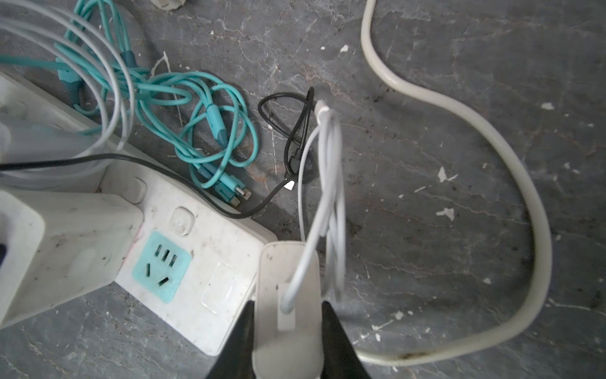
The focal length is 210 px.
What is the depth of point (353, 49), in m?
0.16
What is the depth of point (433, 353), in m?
0.13
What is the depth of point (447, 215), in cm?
14.4
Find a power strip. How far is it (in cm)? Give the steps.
Position in the image: (224, 243)
Edges: (129, 292), (189, 189)
Apparent span = sqrt((189 - 129)^2 + (292 - 189)^2) = 119 px
Real span: about 7.7 cm
Depth = focal length * real span / apparent span = 210 * 7.7 / 119 = 13.6 cm
